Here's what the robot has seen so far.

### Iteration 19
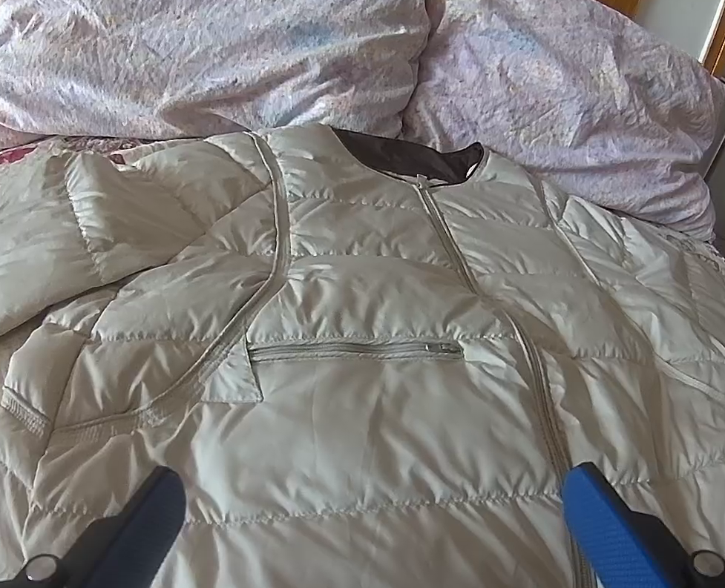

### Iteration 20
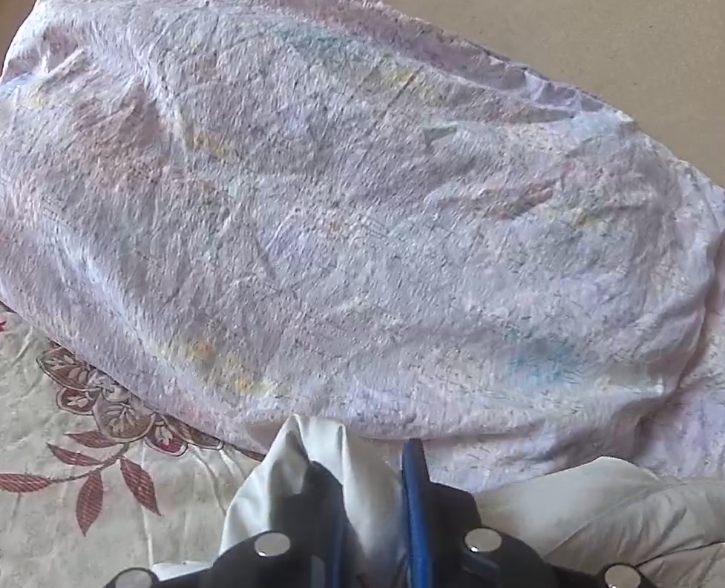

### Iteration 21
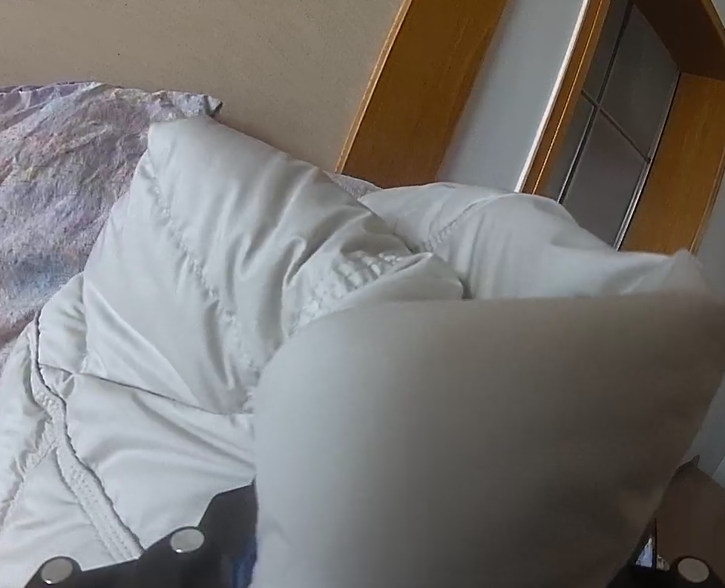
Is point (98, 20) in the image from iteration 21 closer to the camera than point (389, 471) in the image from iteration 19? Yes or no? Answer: no
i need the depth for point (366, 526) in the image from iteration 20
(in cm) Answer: 9.2cm
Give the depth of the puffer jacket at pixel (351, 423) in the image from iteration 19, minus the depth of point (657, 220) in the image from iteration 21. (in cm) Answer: -123.1cm
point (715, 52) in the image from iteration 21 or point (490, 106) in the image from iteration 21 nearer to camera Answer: point (490, 106) in the image from iteration 21
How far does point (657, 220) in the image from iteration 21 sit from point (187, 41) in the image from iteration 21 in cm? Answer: 162.6cm
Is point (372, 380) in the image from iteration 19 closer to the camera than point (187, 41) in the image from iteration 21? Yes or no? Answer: yes
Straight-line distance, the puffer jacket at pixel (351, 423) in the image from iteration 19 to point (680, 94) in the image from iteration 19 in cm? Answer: 75.0cm
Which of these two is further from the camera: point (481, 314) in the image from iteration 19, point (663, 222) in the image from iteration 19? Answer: point (663, 222) in the image from iteration 19
